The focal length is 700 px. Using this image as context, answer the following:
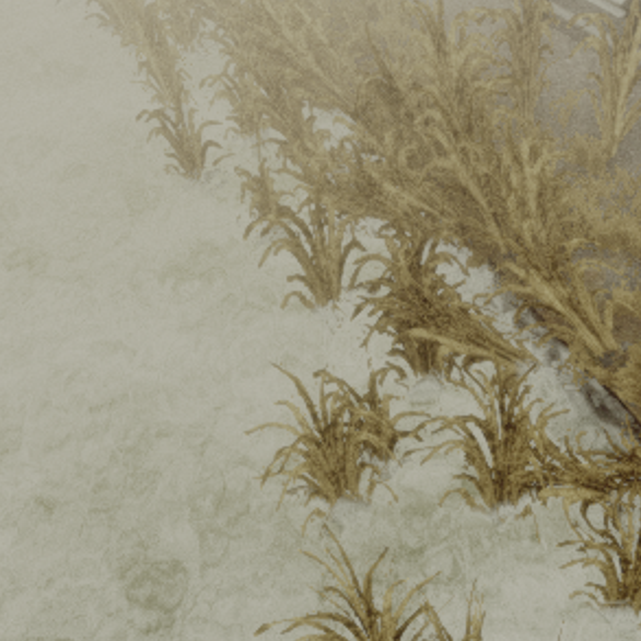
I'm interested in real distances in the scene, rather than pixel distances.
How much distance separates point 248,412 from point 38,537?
6.26ft

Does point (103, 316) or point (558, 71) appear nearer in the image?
point (103, 316)

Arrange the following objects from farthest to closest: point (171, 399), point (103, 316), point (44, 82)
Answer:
point (44, 82)
point (103, 316)
point (171, 399)

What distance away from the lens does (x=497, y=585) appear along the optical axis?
5.01 meters

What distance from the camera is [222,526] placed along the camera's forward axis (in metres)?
5.91

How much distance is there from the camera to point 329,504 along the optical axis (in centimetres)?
543

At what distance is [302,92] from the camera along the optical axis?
816 centimetres

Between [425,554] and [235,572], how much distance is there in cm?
147

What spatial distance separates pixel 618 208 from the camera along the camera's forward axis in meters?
6.65

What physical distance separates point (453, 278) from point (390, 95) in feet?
6.43

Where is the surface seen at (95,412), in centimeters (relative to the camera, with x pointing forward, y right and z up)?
(713, -201, -88)

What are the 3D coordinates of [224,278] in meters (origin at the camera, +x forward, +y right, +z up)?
(8.30, -0.99, 0.45)

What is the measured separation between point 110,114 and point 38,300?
4307mm

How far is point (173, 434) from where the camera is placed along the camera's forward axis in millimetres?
6739

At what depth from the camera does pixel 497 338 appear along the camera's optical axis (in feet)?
17.7

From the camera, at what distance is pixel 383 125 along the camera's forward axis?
7518mm

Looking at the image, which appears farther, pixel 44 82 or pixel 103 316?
pixel 44 82

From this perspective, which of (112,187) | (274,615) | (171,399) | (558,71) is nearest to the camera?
(274,615)

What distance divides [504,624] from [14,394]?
5.18 meters

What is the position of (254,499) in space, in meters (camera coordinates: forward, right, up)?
(6.03, -0.49, -1.51)

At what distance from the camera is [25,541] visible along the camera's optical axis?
620 centimetres

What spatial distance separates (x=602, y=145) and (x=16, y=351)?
6.48 m

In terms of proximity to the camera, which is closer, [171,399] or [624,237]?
[624,237]
